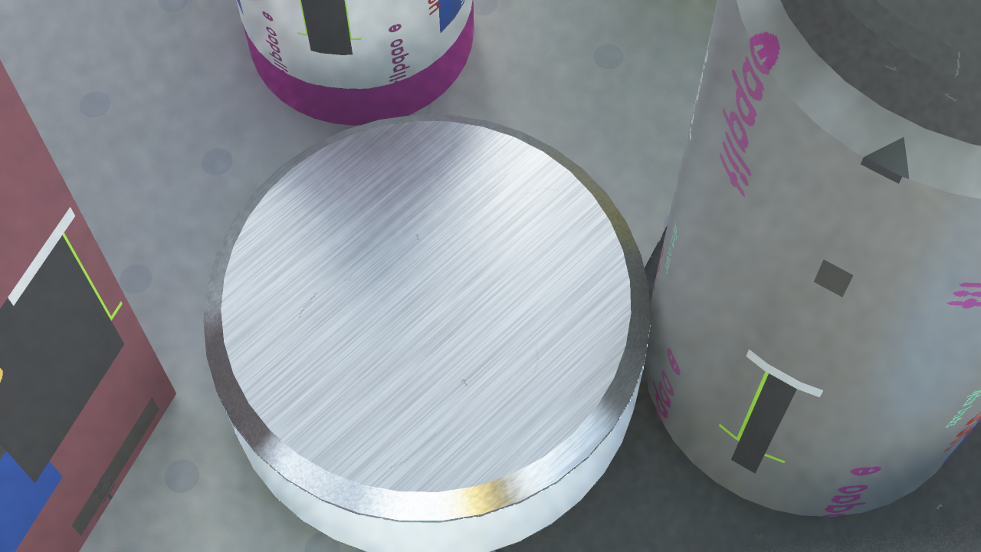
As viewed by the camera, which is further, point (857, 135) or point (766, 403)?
point (766, 403)

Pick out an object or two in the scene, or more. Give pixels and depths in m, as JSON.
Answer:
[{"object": "can", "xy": [428, 333], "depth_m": 0.275}]

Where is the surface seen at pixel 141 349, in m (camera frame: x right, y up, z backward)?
(-0.066, -0.014, -0.281)

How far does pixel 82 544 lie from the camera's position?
292mm

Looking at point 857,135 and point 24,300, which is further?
point 24,300

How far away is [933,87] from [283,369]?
143 mm

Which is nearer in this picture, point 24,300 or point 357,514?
point 24,300

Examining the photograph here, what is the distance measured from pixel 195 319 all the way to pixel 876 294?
0.526 ft

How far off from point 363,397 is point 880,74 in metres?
0.129

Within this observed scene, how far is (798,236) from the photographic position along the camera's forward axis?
20.4 centimetres

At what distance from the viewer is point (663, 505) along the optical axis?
0.299 meters

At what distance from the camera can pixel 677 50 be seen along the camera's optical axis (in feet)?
1.131

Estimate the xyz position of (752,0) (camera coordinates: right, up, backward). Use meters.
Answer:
(0.033, 0.035, -0.188)

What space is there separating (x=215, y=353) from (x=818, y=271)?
120 mm

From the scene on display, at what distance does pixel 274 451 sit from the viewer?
0.877ft

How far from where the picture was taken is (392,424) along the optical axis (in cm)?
26.7

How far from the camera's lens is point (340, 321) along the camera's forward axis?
0.276 metres

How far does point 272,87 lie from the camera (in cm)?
33.7
